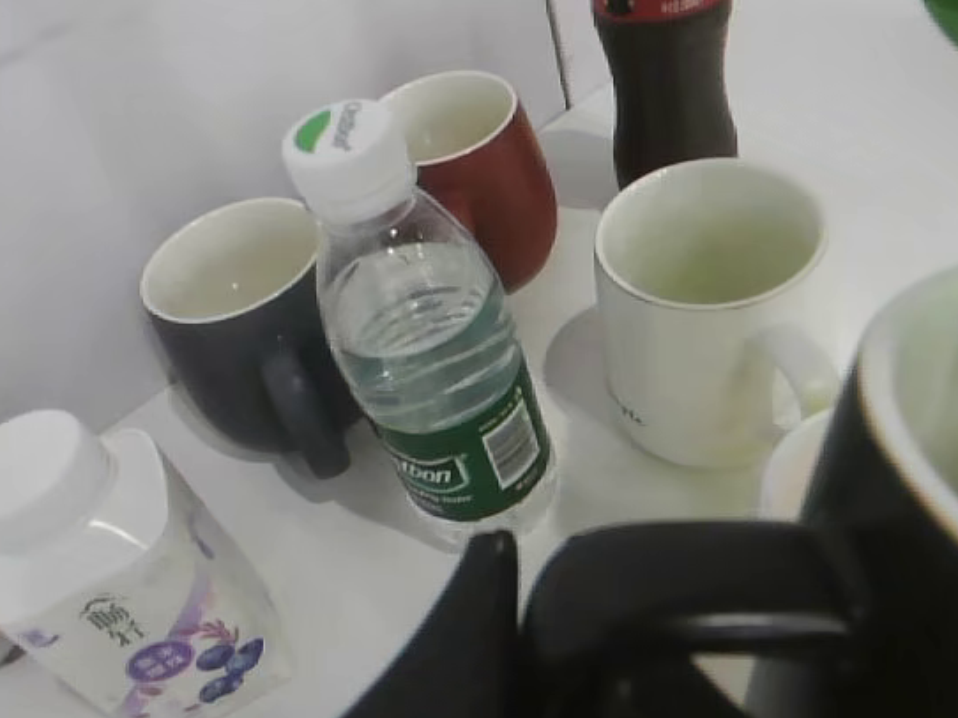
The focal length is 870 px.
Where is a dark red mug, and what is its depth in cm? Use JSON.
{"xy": [467, 156], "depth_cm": 38.2}
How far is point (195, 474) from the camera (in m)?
0.39
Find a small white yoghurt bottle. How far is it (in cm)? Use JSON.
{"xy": [85, 572], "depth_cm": 24.6}
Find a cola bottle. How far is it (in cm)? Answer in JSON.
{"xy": [669, 68], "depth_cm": 38.8}
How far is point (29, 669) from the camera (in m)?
0.34
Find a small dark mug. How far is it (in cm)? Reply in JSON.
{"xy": [244, 315], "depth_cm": 32.9}
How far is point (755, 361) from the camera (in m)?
0.30
